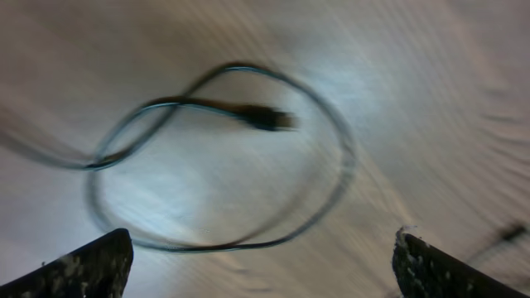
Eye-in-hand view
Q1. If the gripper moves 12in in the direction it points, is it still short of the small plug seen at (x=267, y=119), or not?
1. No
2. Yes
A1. 1

